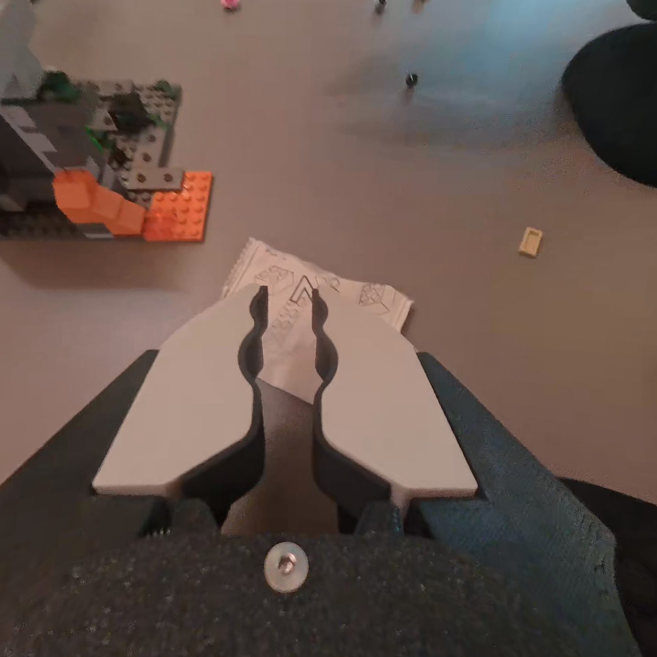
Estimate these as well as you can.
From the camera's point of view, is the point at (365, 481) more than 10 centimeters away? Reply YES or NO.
NO
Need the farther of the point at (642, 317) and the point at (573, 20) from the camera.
The point at (573, 20) is further away.
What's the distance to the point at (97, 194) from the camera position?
It's about 17.1 centimeters away.
